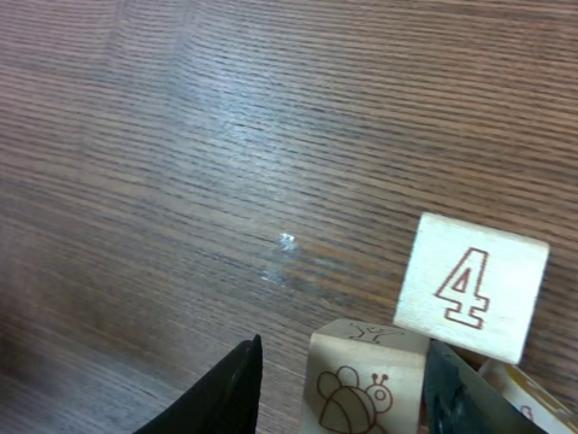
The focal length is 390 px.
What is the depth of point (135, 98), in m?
0.161
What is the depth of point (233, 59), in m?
0.150
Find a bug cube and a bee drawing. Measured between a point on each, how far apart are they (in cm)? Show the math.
Bug cube: pixel (366, 356), depth ≈ 9.5 cm
Bee drawing: pixel (353, 405), depth ≈ 9.5 cm
Offset in the image plane ≈ 1.2 cm
Depth offset = 9.5 - 9.5 = 0.0 cm
Total distance = sqrt(offset in the image plane^2 + depth offset^2) = sqrt(1.2^2 + 0.0^2) = 1.2 cm
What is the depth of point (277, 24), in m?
0.146
